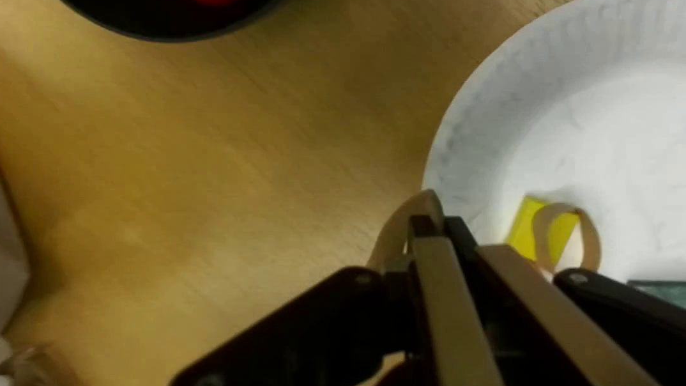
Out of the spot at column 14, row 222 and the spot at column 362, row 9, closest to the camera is the spot at column 362, row 9.
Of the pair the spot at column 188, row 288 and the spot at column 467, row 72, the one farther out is the spot at column 188, row 288.
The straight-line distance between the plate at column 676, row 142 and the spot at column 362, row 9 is 0.180 m.
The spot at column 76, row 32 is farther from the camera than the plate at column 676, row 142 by 0.048 m.
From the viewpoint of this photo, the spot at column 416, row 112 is 0.264 m away.
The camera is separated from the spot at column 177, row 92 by 0.286 m.
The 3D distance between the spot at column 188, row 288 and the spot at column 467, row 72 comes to 0.226 m.
